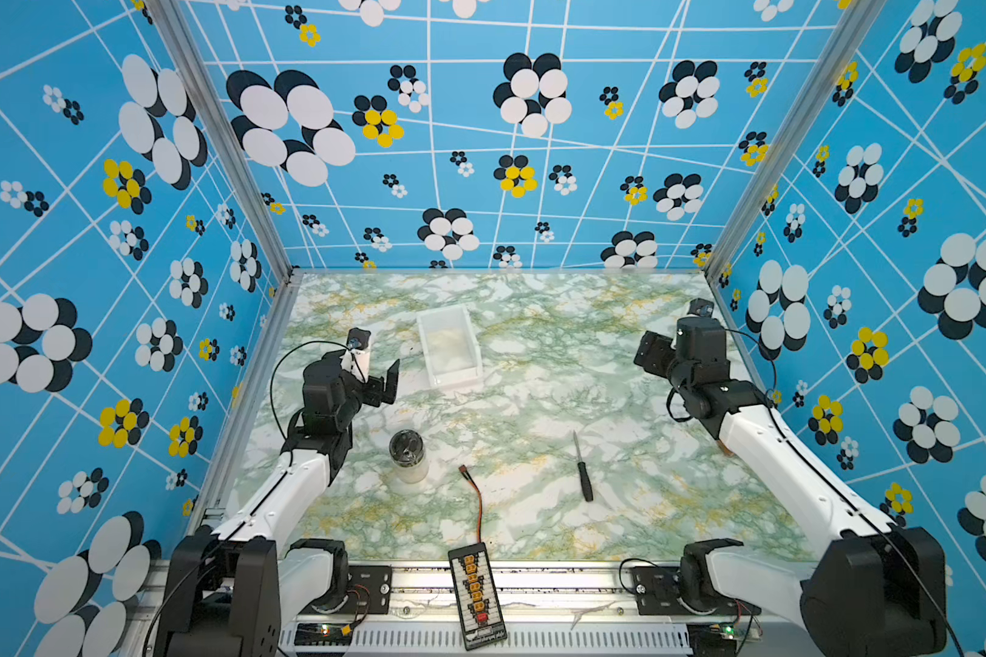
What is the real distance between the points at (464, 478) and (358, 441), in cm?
23.3
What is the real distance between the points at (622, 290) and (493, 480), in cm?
61.2
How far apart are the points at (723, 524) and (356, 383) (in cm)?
71.2
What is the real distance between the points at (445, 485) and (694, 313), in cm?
55.2
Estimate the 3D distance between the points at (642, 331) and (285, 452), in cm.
84.3
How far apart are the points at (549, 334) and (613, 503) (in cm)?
40.4
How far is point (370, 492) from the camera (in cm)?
86.0
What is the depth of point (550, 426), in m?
0.943
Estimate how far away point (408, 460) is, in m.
0.787
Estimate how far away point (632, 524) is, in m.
0.819
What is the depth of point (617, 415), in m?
0.954
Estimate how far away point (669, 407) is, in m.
0.740
